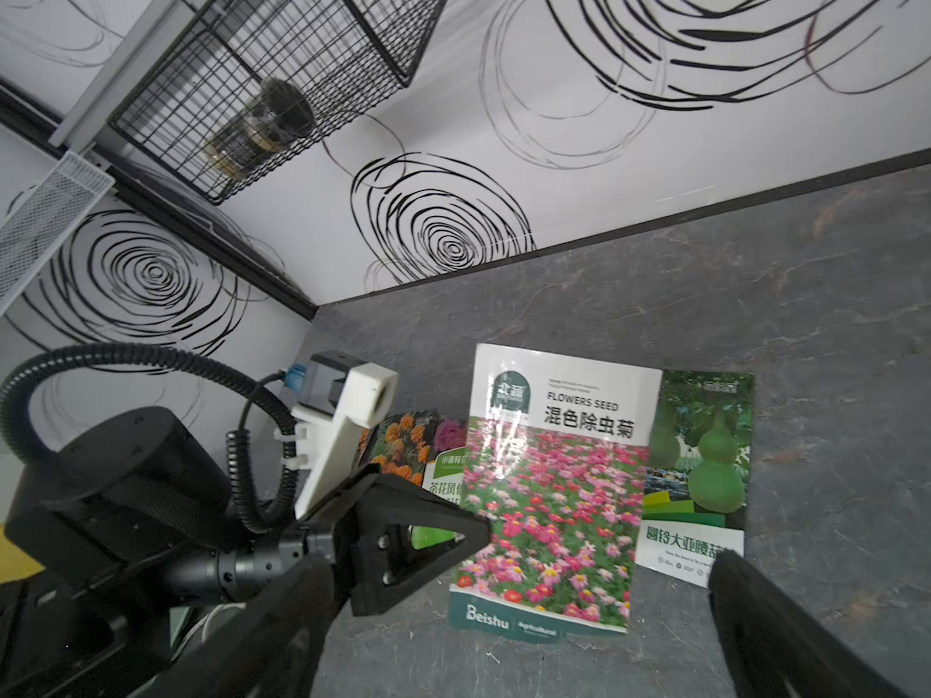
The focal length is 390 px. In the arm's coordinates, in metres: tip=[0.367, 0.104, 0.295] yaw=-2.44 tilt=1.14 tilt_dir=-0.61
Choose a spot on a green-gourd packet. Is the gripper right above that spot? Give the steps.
Green-gourd packet: at (703, 460)
Going straight down, the gripper lands at: (705, 618)
Offset right in the image ≈ 0.026 m
Offset up in the image ≈ 0.110 m
Image right, in the arm's axes = (cos(yaw), sin(yaw)) = (cos(-2.44), sin(-2.44)) = (-0.764, -0.645)
Image up, in the arm's axes = (-sin(yaw), cos(yaw)) = (0.645, -0.764)
Move = offset right × image right + offset up × image up = 0.026 × (-0.764, -0.645) + 0.110 × (0.645, -0.764) = (0.051, -0.101) m
Goal = tip + move = (0.367, 0.104) + (0.051, -0.101) = (0.418, 0.003) m
Distance to move = √(0.051² + (-0.101)²) = 0.113 m
Lined up (within 0.02 m)? 0.113 ≥ 0.02, so no
